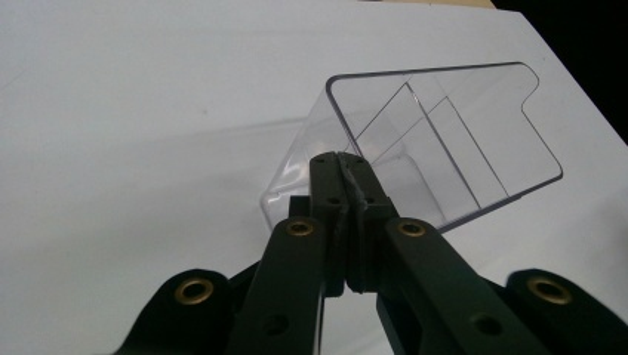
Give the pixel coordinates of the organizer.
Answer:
[436,148]

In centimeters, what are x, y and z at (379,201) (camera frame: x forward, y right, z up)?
(8.4, 1.7, -0.6)

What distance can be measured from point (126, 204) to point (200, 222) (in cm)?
3.7

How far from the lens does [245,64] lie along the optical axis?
0.231 meters

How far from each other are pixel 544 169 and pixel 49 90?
0.267 m

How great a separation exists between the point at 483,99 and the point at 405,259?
142mm

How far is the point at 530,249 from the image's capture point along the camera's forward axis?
253 millimetres

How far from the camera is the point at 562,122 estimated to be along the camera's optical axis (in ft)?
1.183

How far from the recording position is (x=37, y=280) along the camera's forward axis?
138 millimetres

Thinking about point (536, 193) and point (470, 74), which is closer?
point (470, 74)

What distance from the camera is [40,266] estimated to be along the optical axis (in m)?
0.140

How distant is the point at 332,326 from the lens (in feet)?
0.567

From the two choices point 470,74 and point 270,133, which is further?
point 270,133

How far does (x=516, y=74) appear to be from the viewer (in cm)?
16.4

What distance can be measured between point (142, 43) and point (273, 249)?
0.664ft

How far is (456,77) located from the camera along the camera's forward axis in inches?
5.92

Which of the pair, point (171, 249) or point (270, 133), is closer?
point (171, 249)

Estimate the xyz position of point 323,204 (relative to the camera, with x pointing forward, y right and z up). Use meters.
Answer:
(0.085, 0.002, -0.007)
